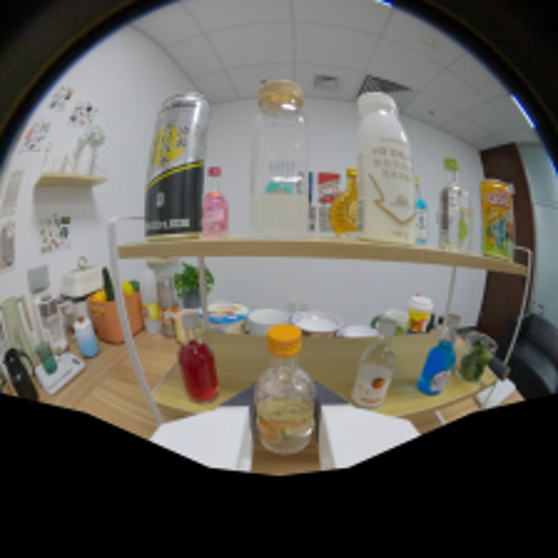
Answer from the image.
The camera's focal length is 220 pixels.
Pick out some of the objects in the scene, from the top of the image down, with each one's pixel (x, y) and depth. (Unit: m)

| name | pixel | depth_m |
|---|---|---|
| clear bottle with label | [384, 148] | 0.132 |
| black and silver can | [175, 168] | 0.144 |
| glass bottle with wooden lid | [280, 183] | 0.145 |
| clear bottle with label | [454, 205] | 0.140 |
| pink bottle | [215, 210] | 0.263 |
| yellow glass bottle | [345, 210] | 0.257 |
| clear bottle with label | [422, 210] | 0.237 |
| green potted plant | [188, 280] | 1.344 |
| clear bottle with label | [148, 282] | 0.618 |
| clear bottle with label | [165, 287] | 0.612 |
| white yogurt bottle | [419, 307] | 0.586 |
| red liquid bottle | [195, 359] | 0.189 |
| blue liquid bottle | [439, 362] | 0.179 |
| clear bottle with label | [377, 364] | 0.178 |

